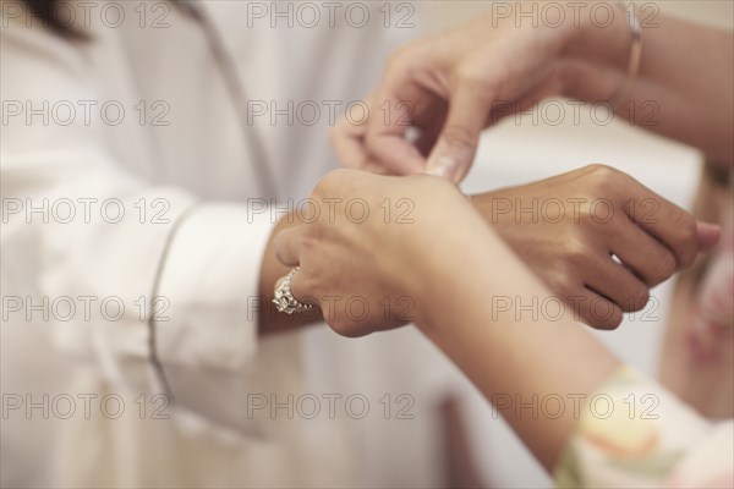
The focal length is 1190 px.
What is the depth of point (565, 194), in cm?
53.0
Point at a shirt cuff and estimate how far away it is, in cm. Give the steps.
Pixel: (211, 287)
Edge pixels: (174, 390), (230, 204)
Apparent size = sqrt((230 - 174)^2 + (390 - 204)^2) = 194 px
Real size: about 9.8 cm
Depth = focal length * real size / apparent size = 1190 * 9.8 / 194 = 60.1 cm
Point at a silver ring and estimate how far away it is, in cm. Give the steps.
Pixel: (288, 296)
Edge pixels: (288, 273), (291, 313)
Apparent size = sqrt((291 - 288)^2 + (313 - 273)^2) = 40 px
Real size: about 1.9 cm
Depth = focal length * real size / apparent size = 1190 * 1.9 / 40 = 56.5 cm
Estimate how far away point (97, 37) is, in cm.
62.2
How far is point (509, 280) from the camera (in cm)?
44.2
